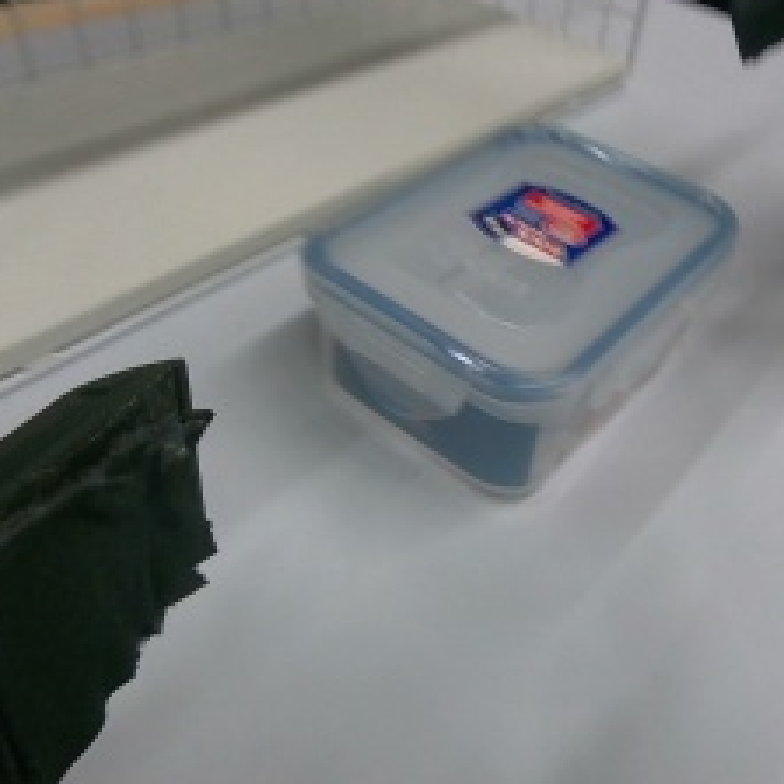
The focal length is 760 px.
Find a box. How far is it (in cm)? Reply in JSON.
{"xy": [523, 299], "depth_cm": 20.1}
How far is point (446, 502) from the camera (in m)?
0.211
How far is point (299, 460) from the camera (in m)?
0.215
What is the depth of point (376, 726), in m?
0.164
